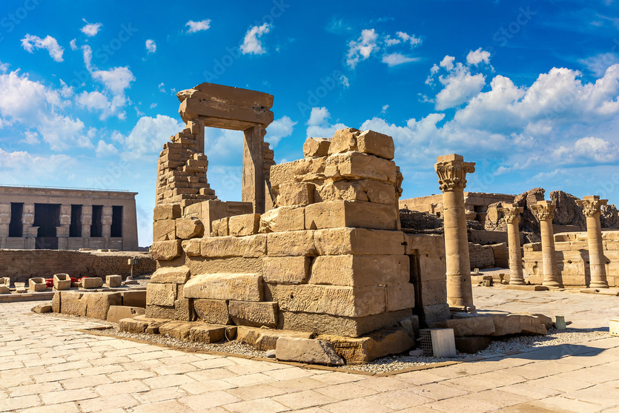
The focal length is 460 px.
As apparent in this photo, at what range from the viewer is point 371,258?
616 centimetres

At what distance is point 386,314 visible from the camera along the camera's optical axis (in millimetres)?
6435

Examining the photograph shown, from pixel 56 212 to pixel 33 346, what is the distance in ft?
147

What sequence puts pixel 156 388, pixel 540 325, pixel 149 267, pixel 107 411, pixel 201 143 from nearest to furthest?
pixel 107 411, pixel 156 388, pixel 540 325, pixel 201 143, pixel 149 267

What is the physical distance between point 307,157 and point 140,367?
3.80 metres

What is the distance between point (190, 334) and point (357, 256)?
3184 millimetres

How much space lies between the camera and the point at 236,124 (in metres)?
18.2

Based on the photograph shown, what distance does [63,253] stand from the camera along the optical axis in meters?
23.5

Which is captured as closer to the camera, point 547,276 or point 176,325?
point 176,325

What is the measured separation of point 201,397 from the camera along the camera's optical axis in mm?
4299

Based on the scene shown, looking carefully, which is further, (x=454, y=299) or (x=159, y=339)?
(x=454, y=299)

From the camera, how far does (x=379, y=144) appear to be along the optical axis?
22.3 ft

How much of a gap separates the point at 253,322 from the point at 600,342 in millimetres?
5243

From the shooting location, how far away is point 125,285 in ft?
63.5

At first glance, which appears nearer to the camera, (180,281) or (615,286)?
(180,281)

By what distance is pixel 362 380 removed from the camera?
4.92 metres

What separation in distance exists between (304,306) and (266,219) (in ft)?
5.03

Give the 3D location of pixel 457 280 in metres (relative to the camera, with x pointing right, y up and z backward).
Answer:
(3.54, -1.78, -11.41)

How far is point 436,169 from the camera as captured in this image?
38.4ft

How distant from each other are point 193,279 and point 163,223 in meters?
1.82

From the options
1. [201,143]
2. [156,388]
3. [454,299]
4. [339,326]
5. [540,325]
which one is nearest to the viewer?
[156,388]

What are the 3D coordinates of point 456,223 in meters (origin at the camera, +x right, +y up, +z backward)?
(3.63, -0.42, -11.70)

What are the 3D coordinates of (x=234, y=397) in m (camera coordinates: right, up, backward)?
(-0.69, -1.75, -4.29)
